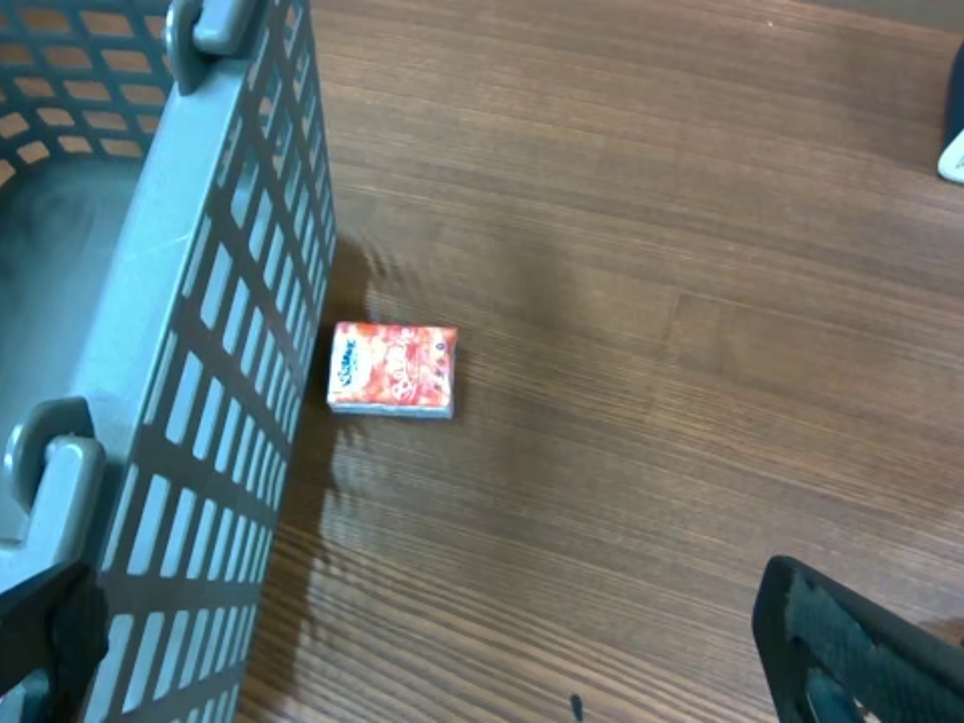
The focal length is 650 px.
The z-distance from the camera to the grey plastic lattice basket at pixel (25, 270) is 41.4cm.
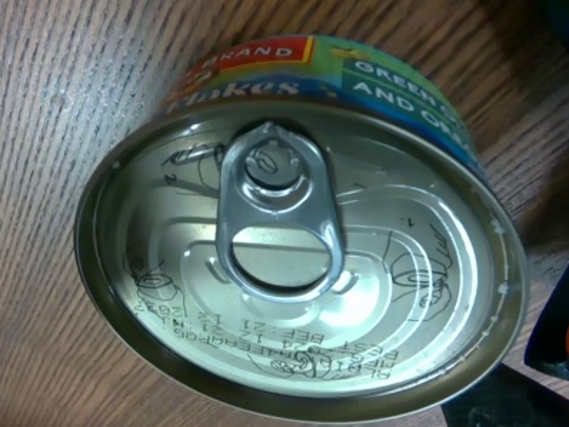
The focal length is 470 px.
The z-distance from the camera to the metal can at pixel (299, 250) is 7.7cm.
